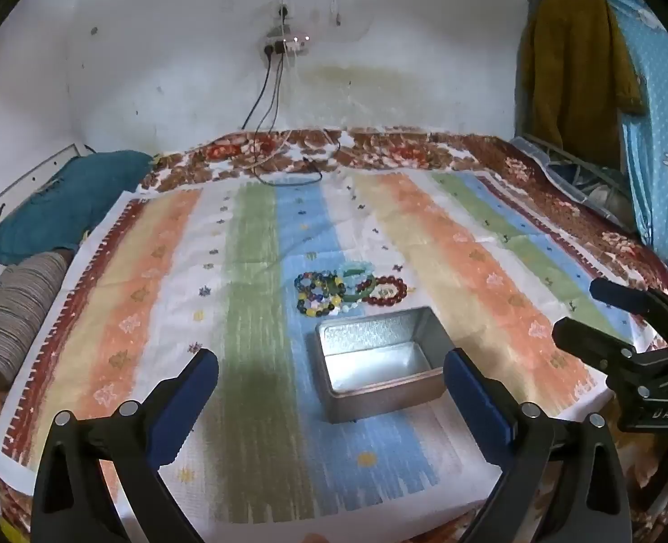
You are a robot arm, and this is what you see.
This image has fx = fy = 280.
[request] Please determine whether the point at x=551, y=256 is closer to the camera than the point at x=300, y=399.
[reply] no
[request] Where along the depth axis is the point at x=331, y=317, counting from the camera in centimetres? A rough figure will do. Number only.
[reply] 39
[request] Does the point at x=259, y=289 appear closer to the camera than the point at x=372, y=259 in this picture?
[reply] yes
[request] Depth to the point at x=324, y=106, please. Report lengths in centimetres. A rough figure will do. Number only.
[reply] 96
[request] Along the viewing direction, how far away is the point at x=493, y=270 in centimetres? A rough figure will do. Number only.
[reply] 49
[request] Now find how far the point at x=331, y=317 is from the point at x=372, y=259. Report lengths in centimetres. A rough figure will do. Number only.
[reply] 16
